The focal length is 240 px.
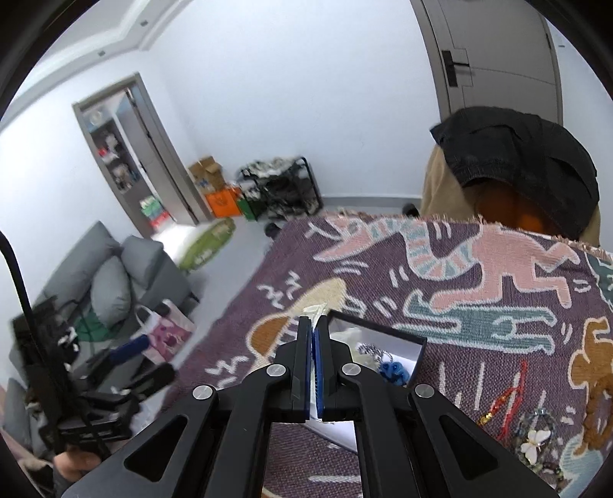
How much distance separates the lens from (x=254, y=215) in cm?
216.1

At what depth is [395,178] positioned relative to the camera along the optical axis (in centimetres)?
153.3

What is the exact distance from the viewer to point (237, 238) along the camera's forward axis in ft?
6.846

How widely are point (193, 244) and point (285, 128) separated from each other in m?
1.545

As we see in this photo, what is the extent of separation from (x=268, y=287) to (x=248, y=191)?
1.818 metres

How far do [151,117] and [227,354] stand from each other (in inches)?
105.16

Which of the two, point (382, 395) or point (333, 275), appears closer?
point (382, 395)

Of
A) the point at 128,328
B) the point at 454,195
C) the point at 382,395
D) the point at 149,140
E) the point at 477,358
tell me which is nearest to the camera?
the point at 382,395

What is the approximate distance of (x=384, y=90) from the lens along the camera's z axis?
1.100m

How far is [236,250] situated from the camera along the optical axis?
193.1 cm

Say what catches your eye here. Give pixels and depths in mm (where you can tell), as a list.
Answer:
- silver chain (369, 351)
- red cord bracelet (510, 398)
- box (383, 334): 215 mm
- butterfly bracelet (536, 441)

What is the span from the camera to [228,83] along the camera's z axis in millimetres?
1418

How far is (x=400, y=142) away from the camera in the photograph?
51.98 inches

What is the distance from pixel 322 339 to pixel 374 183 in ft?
5.688

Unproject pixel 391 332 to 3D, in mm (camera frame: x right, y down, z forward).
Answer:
(76, 64, 205)

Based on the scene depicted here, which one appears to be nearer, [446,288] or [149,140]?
[446,288]

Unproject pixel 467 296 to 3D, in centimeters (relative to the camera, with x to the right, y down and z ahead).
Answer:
(20.3, 4.2, 25.2)

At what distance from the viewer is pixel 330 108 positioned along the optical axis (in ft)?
4.390
